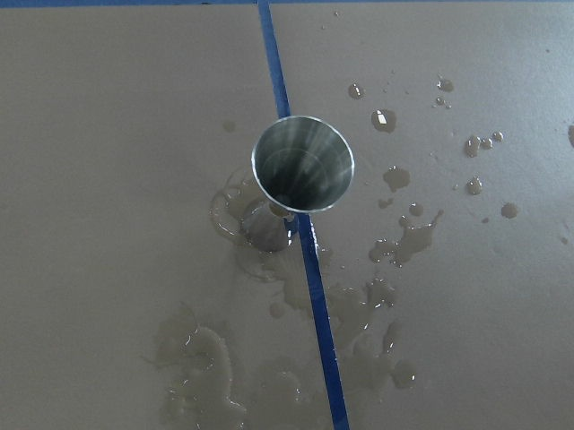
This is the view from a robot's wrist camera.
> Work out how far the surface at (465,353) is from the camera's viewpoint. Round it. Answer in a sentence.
The camera's distance to the surface at (465,353) comes out to 30 centimetres.
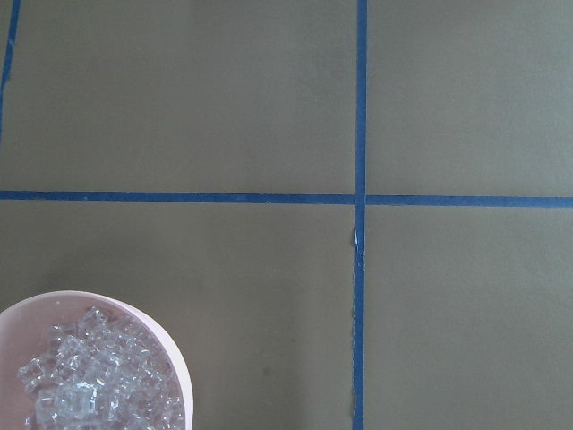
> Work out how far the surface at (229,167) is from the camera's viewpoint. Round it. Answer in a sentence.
The camera's distance to the surface at (229,167) comes out to 43 centimetres.
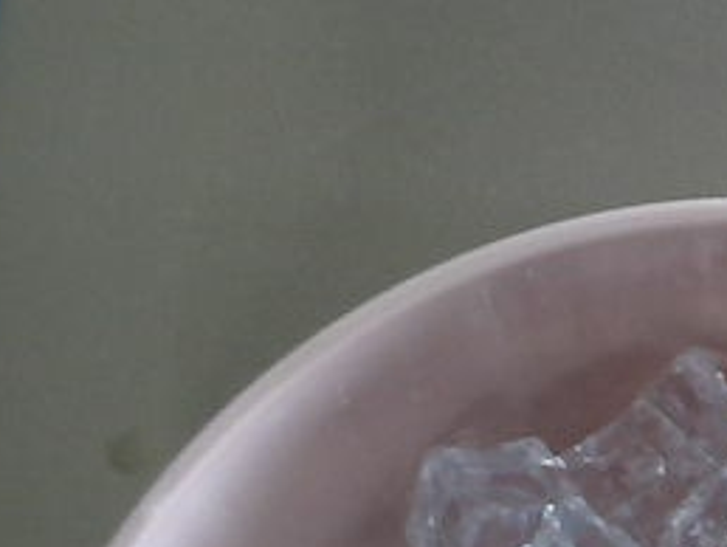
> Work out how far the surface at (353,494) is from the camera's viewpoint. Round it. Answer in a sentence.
The camera's distance to the surface at (353,494) comes out to 22 centimetres.
